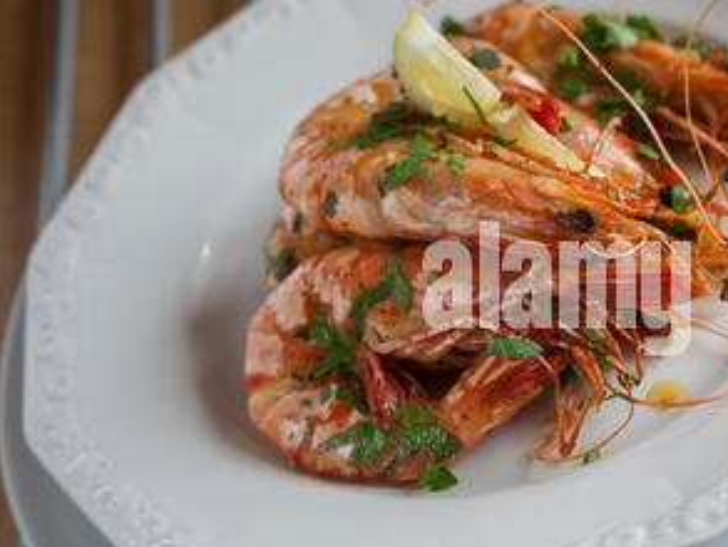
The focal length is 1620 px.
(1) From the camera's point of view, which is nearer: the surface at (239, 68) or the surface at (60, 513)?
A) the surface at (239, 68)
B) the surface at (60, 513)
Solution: B)
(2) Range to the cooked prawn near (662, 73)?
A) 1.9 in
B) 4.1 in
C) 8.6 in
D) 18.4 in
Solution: D)
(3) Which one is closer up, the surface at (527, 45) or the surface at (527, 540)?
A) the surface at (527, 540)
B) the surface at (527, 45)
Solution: A)
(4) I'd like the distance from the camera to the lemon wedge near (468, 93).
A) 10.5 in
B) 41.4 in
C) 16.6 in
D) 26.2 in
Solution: C)
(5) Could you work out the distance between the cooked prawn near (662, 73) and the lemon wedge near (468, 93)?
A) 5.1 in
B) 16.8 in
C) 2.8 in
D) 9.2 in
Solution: C)
